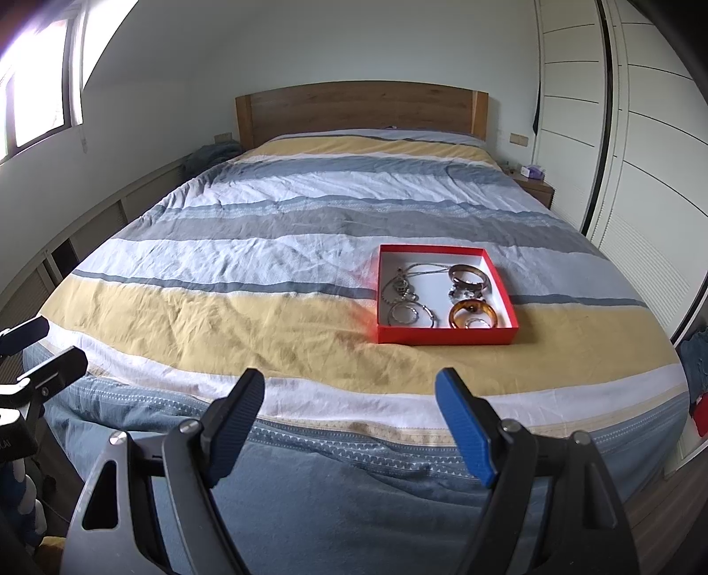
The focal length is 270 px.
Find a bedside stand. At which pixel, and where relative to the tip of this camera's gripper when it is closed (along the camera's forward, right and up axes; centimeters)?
(538, 186), offset (132.3, 131.4, 81.8)

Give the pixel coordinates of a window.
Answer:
(36, 93)

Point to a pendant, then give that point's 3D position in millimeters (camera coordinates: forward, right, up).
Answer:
(405, 283), at (460, 94, 24)

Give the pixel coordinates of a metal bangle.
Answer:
(469, 273)

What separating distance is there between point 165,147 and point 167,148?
23 millimetres

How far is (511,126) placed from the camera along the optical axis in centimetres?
151.2

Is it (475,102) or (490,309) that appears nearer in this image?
(490,309)

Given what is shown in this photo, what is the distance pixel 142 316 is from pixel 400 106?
1914 mm

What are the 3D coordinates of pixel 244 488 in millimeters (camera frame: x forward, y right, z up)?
(179, -91, -164)

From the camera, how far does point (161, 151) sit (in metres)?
1.384

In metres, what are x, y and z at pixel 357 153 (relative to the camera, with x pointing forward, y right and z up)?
(1.342, 0.037, 0.793)

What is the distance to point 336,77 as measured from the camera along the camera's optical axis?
1440 millimetres

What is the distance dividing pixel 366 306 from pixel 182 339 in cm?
29.9

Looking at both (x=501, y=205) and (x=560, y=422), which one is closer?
(x=560, y=422)

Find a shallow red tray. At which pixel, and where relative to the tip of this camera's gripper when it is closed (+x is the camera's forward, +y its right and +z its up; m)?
[445,335], offset (0.213, 0.124, -0.013)

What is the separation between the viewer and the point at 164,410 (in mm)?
241

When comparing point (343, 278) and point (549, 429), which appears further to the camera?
point (343, 278)

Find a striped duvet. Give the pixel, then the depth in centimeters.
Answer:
(275, 248), 56.0 centimeters

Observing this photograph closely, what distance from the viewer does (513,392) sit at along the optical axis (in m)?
0.282

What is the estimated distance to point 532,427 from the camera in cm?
23.8

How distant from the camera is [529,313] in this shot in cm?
38.5

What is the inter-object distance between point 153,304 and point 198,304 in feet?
0.364

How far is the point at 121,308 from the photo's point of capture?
16.29 inches
